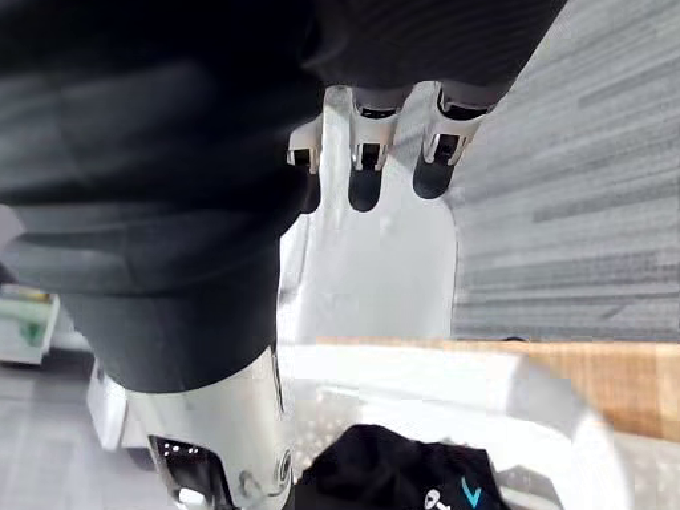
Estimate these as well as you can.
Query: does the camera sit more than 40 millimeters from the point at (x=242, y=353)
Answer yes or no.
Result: yes
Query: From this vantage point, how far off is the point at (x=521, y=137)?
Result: 929 millimeters
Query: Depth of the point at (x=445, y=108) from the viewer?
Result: 124 millimeters
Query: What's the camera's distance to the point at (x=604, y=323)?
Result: 693 millimeters
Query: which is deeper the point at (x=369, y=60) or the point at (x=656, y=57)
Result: the point at (x=656, y=57)
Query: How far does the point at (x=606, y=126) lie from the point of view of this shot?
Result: 783 millimeters
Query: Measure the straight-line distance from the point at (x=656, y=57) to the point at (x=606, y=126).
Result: 123 millimeters
